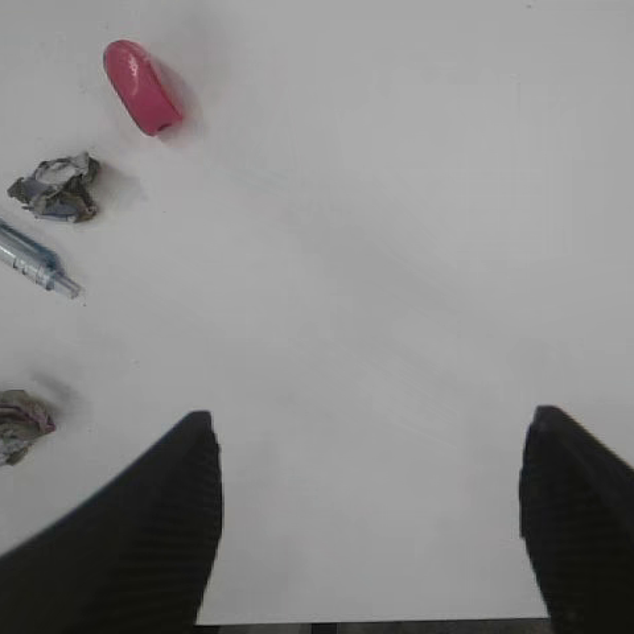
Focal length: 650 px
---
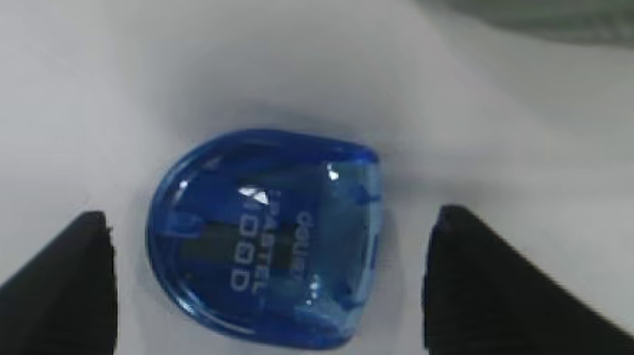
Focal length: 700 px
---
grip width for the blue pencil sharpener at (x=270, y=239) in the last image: 41 mm
